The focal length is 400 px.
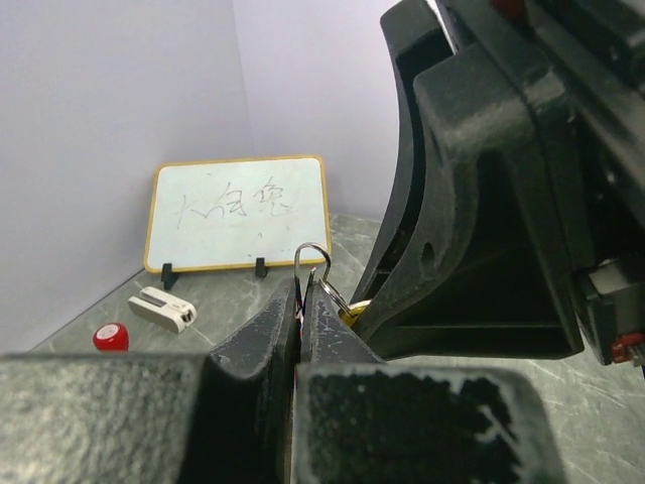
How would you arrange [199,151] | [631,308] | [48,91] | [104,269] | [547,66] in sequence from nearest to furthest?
[547,66]
[631,308]
[48,91]
[104,269]
[199,151]

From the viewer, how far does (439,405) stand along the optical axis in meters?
0.034

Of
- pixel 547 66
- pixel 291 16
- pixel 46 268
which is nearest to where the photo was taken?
pixel 547 66

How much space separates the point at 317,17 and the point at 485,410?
30.45 inches

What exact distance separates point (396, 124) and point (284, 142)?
0.251 meters

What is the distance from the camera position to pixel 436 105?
6.2 centimetres

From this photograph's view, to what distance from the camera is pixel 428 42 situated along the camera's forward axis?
76 millimetres

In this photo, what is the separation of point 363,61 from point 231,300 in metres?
0.467

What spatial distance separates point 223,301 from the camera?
59.2cm

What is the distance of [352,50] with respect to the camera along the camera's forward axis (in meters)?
0.689

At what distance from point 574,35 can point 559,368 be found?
0.485 metres

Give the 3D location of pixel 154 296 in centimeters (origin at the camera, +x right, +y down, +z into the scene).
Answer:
(-24.1, 7.5, 56.8)

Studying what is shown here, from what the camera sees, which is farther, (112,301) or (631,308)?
(112,301)

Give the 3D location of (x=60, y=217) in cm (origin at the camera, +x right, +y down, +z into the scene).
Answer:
(-37.4, -3.9, 56.1)

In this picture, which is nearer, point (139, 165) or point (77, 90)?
point (77, 90)

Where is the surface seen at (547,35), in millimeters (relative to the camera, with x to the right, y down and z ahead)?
(37, -34, 64)

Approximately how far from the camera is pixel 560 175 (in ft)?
0.205

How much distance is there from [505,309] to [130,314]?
1.909 feet

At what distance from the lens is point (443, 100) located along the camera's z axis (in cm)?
6.2

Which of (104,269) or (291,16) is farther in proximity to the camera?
(291,16)

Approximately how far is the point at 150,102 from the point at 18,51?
0.194 m

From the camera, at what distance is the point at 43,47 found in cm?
49.5

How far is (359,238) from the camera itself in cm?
72.1
